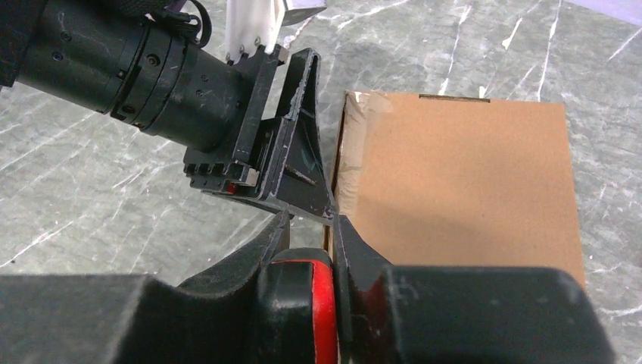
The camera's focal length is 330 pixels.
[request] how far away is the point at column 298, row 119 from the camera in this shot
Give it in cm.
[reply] 21.2cm.
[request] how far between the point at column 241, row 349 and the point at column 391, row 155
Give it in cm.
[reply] 22.1cm.
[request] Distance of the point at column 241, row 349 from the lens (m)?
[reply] 0.066m.
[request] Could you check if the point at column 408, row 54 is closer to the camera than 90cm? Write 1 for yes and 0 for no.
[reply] 1
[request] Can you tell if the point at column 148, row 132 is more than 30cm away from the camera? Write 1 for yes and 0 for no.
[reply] 0
